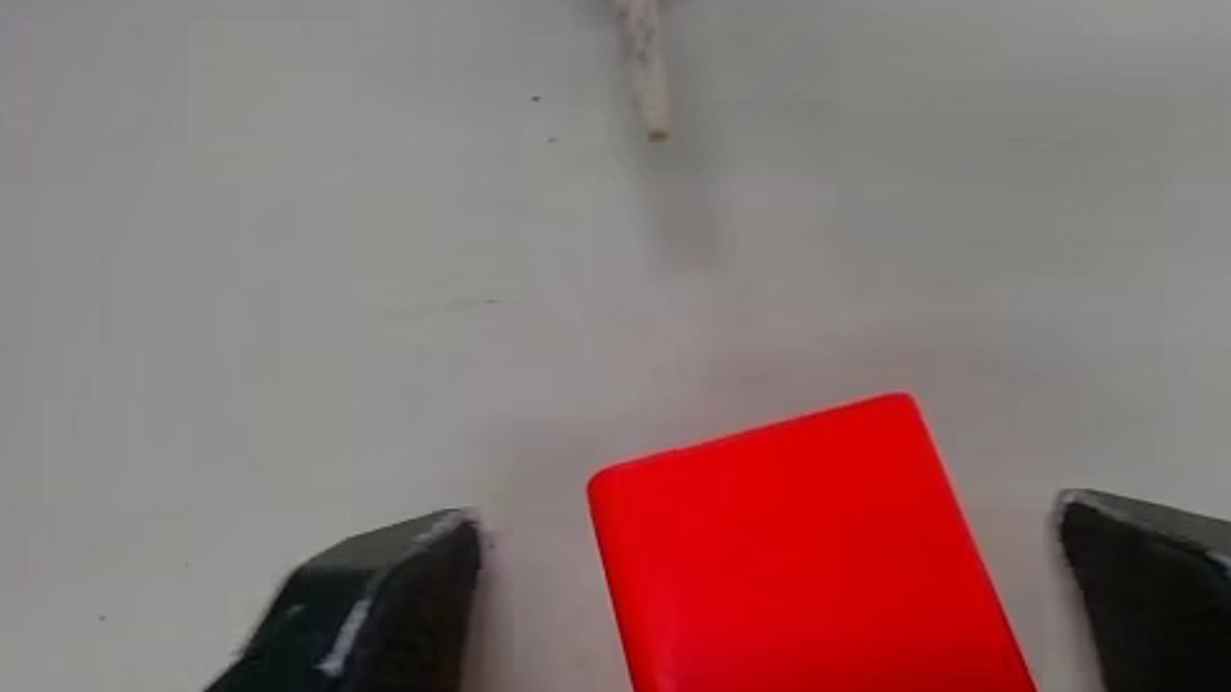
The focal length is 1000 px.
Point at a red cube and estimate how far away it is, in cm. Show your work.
Pixel: (815, 632)
Endpoints: (628, 657), (983, 565)
Apparent size = √((983 - 628)² + (657 - 565)²) = 367 px
True size ≈ 3.1 cm
Depth = focal length × true size / apparent size = 1000 × 3.1 / 367 = 8.4 cm
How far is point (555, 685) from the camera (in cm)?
9.9
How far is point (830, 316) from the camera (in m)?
0.118
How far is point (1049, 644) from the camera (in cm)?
9.8
